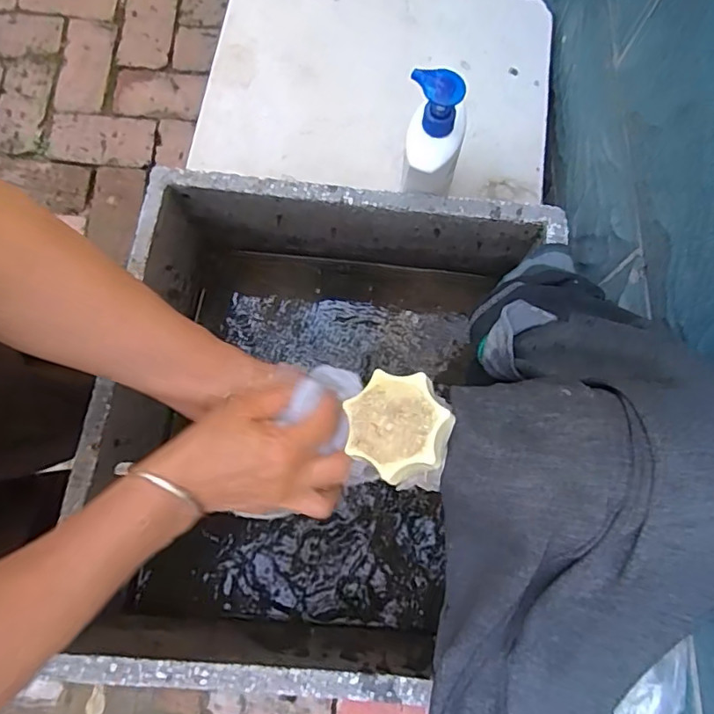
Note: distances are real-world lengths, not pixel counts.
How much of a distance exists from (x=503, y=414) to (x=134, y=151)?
128.5 cm

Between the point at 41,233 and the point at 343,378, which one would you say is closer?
the point at 41,233

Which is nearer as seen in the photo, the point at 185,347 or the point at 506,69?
the point at 185,347

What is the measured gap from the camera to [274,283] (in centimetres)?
69.6

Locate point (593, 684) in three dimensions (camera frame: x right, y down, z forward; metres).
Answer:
(0.153, 0.208, 0.353)

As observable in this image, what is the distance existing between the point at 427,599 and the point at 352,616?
8.0 centimetres

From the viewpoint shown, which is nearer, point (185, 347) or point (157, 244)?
point (185, 347)

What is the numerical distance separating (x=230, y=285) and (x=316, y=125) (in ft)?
0.751

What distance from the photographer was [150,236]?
21.37 inches

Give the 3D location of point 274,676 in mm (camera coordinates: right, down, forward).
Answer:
(-60, 242, 445)

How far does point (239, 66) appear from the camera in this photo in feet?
2.211

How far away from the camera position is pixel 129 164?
1.288 meters

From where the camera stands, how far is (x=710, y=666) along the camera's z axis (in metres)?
0.342

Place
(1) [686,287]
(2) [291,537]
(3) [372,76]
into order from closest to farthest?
(1) [686,287], (2) [291,537], (3) [372,76]

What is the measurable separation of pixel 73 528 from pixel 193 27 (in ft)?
4.283

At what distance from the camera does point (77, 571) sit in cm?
33.4

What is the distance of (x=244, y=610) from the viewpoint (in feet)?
1.956

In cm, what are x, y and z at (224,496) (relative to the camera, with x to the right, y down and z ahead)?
(-8.7, 9.2, 38.2)

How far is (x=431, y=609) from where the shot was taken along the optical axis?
0.587 m

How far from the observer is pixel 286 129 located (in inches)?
25.96

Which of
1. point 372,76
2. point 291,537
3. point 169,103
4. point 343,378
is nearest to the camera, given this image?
point 343,378

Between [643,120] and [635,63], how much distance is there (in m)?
0.070

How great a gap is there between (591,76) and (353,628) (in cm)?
64.4
